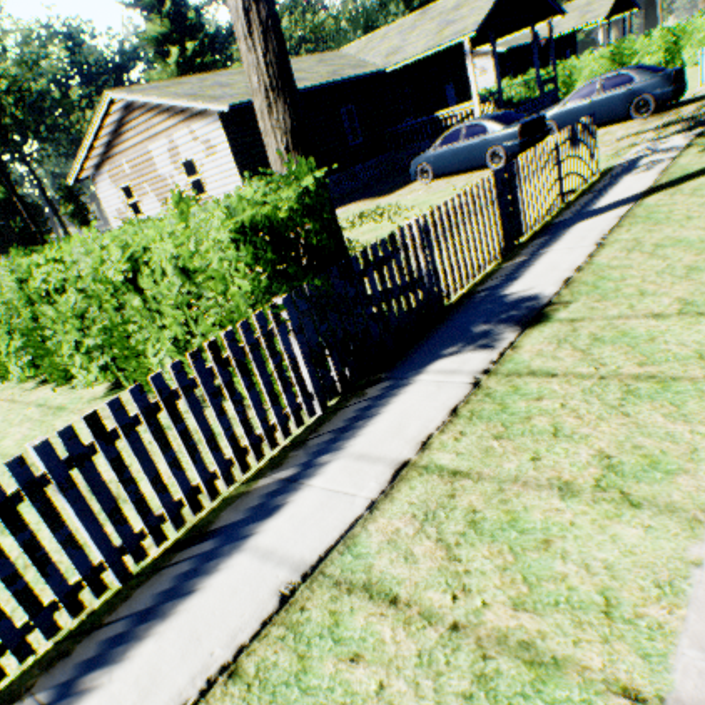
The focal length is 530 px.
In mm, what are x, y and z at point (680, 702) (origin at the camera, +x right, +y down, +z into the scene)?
(1307, 1402, 2061)

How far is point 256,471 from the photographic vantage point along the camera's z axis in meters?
4.64

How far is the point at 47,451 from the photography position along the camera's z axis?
11.2 feet

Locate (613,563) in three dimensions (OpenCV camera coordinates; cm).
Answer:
(136, 112, 276)

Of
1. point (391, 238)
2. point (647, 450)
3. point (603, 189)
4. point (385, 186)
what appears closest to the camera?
point (647, 450)

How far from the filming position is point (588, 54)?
3505 cm

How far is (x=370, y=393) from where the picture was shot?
5487 mm

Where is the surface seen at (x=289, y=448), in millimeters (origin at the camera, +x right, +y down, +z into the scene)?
(-590, 907, 4865)

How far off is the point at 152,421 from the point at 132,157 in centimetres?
2324

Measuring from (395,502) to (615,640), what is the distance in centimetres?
165

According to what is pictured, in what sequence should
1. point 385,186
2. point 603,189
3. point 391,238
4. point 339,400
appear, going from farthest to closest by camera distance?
1. point 385,186
2. point 603,189
3. point 391,238
4. point 339,400

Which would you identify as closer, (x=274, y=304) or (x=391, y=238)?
(x=274, y=304)

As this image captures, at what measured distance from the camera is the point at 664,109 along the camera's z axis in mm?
19606

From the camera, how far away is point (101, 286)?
6.76m

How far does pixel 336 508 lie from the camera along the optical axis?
3.85 m

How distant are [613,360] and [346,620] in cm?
326

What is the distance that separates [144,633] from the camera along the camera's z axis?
3173 mm

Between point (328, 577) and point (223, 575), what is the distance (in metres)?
0.80

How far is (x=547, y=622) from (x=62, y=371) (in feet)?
29.7

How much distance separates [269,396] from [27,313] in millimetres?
5928

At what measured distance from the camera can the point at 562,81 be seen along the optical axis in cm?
3554

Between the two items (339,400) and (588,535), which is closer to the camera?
(588,535)

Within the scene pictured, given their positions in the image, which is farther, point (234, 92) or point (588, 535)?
point (234, 92)
